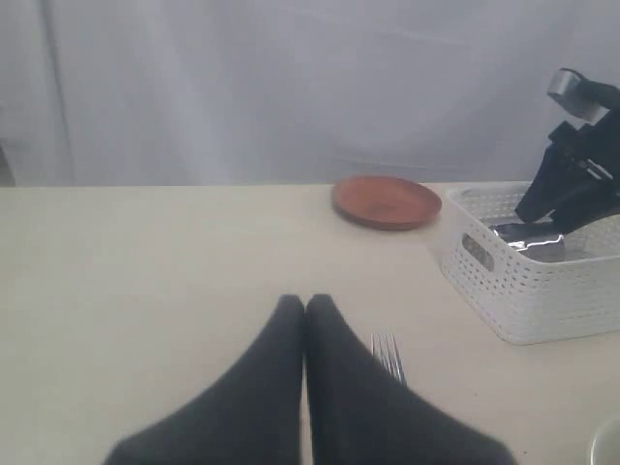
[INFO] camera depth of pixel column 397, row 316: 46.0 centimetres
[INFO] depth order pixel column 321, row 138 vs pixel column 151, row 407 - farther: Pixel column 321, row 138
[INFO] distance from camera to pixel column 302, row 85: 103.6 centimetres
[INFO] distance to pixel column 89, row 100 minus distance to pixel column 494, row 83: -14.4 centimetres
